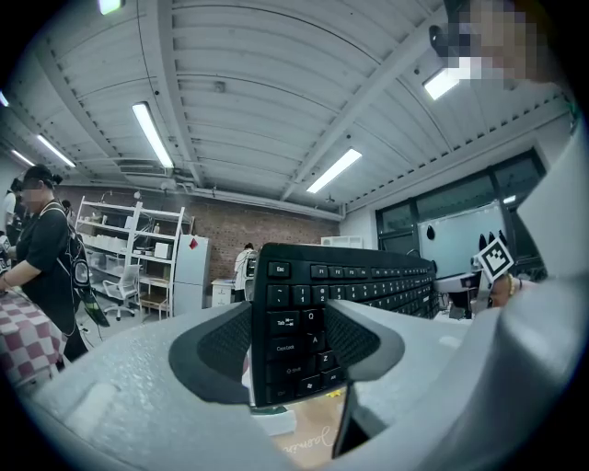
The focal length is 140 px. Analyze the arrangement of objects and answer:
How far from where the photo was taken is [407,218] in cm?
255.3

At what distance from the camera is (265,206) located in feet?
10.891

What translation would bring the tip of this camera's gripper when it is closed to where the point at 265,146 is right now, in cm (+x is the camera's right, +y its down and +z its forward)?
(-42.7, -141.0, 183.6)

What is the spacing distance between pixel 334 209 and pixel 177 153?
4.165 meters

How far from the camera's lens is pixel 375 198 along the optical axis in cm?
290.1

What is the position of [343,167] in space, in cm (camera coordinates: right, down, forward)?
(73.0, -93.6, 180.7)

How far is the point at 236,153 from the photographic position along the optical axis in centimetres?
206.5

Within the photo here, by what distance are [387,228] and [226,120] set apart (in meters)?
3.804

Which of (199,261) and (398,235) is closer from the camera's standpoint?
(199,261)

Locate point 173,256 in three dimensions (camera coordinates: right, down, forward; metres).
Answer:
(-2.063, 0.397, 1.967)

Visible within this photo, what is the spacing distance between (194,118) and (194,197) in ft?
6.370

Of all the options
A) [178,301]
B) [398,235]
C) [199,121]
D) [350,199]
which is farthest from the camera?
[350,199]

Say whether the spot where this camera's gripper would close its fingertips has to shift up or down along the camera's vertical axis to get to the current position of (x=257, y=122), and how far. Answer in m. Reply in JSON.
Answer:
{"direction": "up", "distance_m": 1.507}

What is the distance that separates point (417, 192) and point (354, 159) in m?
1.891

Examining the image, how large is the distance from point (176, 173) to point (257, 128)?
2143 mm

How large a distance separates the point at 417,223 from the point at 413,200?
0.535 metres

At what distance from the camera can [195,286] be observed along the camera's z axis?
2056 millimetres

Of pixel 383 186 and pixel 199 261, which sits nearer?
pixel 199 261

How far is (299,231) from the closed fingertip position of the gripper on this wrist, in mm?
3582

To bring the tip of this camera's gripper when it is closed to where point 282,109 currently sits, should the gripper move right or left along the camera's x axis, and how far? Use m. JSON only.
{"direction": "left", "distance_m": 0.130}

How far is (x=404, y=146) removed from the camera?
62.01 inches

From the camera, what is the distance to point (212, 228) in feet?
9.439

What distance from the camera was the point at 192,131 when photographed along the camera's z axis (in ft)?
4.934

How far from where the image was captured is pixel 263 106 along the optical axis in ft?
4.189

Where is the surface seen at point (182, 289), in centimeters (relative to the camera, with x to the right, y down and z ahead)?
(-191.2, 97.8, 195.9)

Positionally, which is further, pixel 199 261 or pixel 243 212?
pixel 243 212

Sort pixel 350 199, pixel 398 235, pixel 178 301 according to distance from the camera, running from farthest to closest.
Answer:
pixel 350 199
pixel 398 235
pixel 178 301
